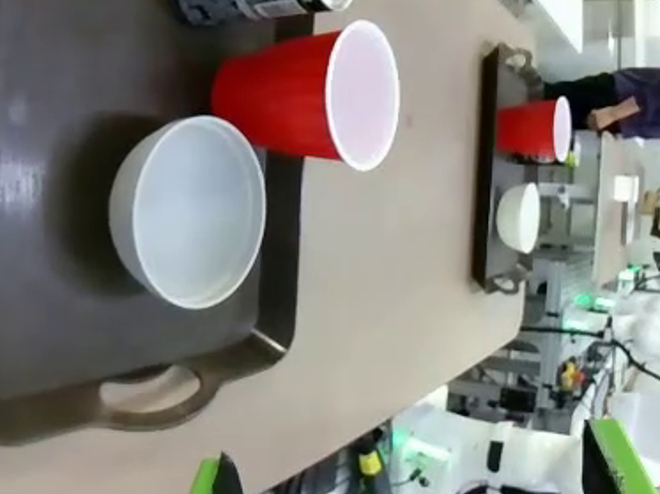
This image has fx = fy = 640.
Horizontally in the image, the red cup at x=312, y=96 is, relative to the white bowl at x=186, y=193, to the right.
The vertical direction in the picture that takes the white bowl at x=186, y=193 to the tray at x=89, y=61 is up.
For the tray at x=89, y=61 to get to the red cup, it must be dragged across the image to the right.
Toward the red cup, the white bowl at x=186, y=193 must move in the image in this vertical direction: up.
